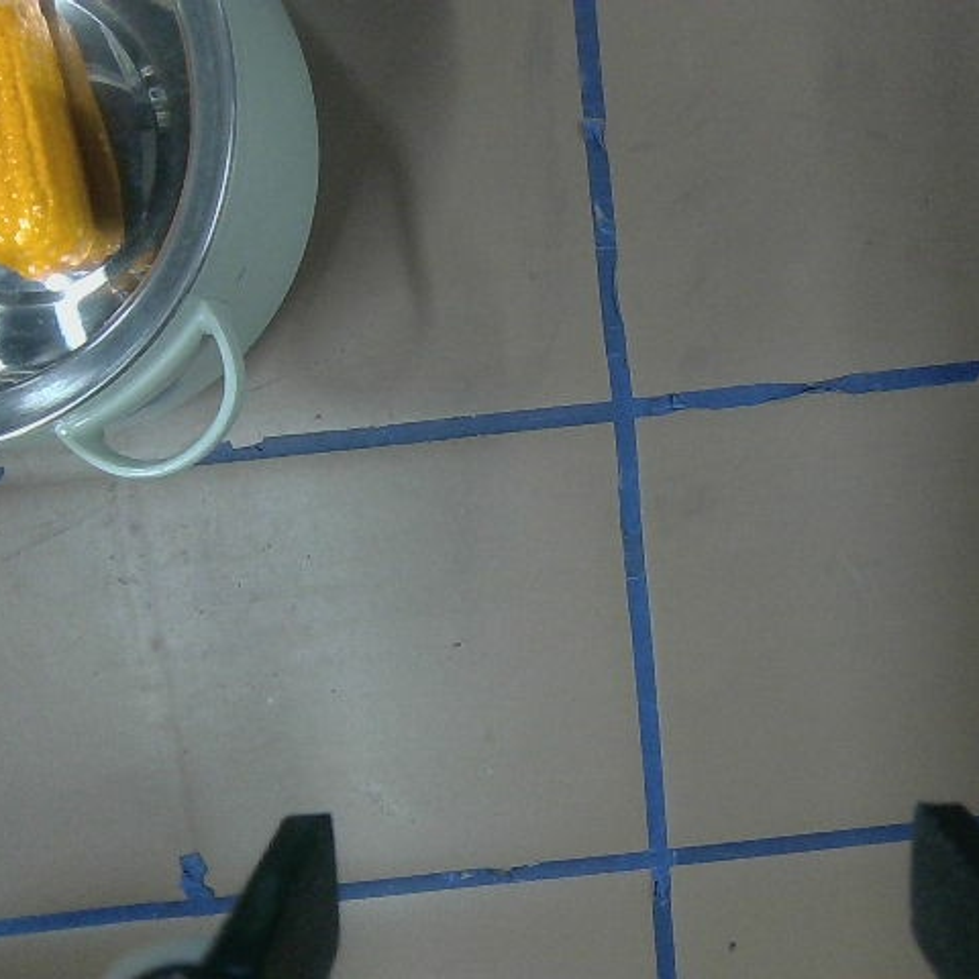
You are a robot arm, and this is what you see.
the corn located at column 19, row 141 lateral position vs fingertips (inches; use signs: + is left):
+8.1
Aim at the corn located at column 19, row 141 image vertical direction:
up
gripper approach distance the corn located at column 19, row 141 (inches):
7.9
